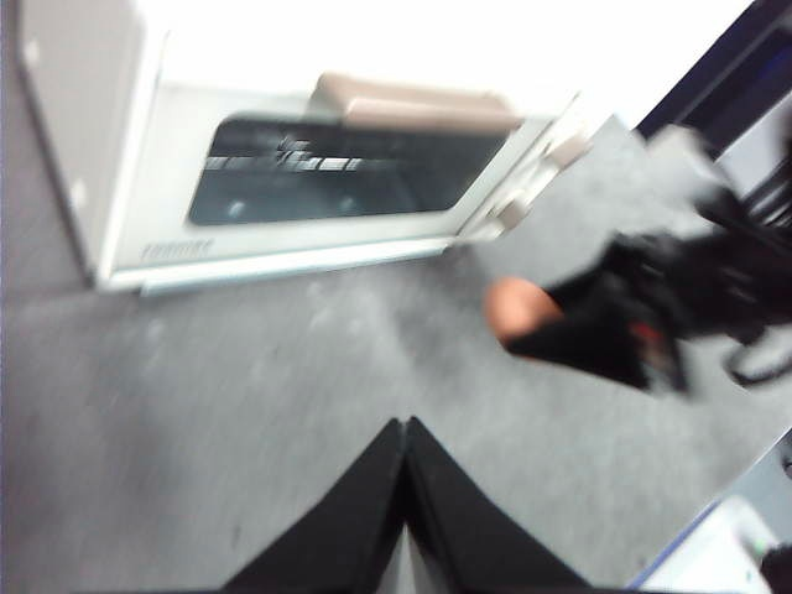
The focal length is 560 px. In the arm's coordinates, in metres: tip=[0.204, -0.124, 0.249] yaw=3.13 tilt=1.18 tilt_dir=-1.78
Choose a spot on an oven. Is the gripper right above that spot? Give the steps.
Oven: pixel (137, 186)
Where the gripper would land: below the picture
Error right in the picture: about -0.097 m
Error up in the picture: about 0.169 m
Picture right, in the arm's axes = (cos(yaw), sin(yaw)) = (cos(3.13), sin(3.13)) = (-1.000, 0.012)
Picture up, in the arm's axes = (-sin(yaw), cos(yaw)) = (-0.012, -1.000)
Move = error right * picture right + error up * picture up = -0.097 * (-1.000, 0.012) + 0.169 * (-0.012, -1.000) = (0.095, -0.170) m
Goal = tip + move = (0.204, -0.124) + (0.095, -0.170) = (0.299, -0.294) m
Distance to move = sqrt(0.095^2 + (-0.170)^2) = 0.195 m
Lined up (within 0.02 m)? 0.195 >= 0.02, so no
